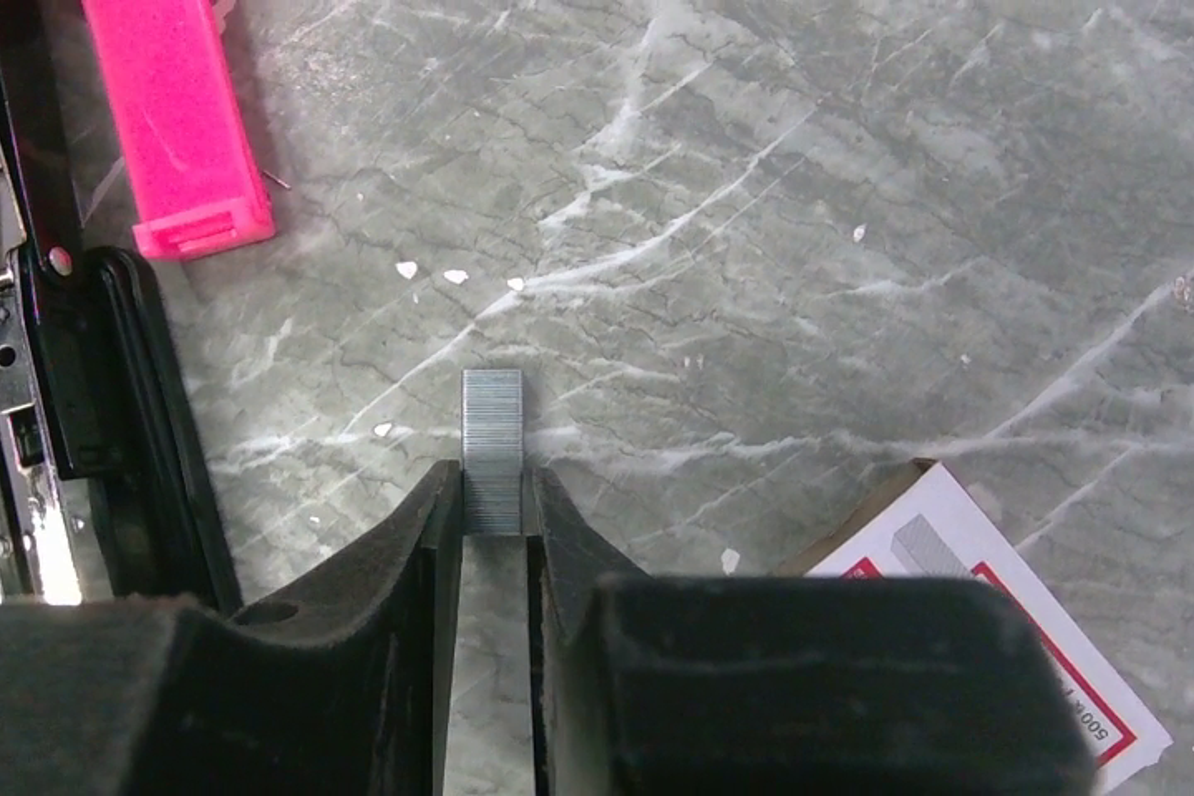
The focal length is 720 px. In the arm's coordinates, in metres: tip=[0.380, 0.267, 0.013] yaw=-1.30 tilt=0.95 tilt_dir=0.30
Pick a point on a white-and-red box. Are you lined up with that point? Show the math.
White-and-red box: at (917, 531)
Where the gripper would land if it went straight down: (497, 484)
Error right in the picture: about 0.082 m
Error up in the picture: about -0.008 m
Picture right, in the arm's axes = (cos(yaw), sin(yaw)) = (cos(-1.30), sin(-1.30)) = (0.267, -0.964)
Picture up, in the arm's axes = (-sin(yaw), cos(yaw)) = (0.964, 0.267)
Move = error right * picture right + error up * picture up = 0.082 * (0.267, -0.964) + (-0.008) * (0.964, 0.267) = (0.014, -0.081) m
New position = tip + move = (0.380, 0.267) + (0.014, -0.081) = (0.394, 0.186) m
Distance to move = sqrt(0.014^2 + (-0.081)^2) = 0.082 m
Lined up (within 0.02 m)? 0.082 >= 0.02, so no
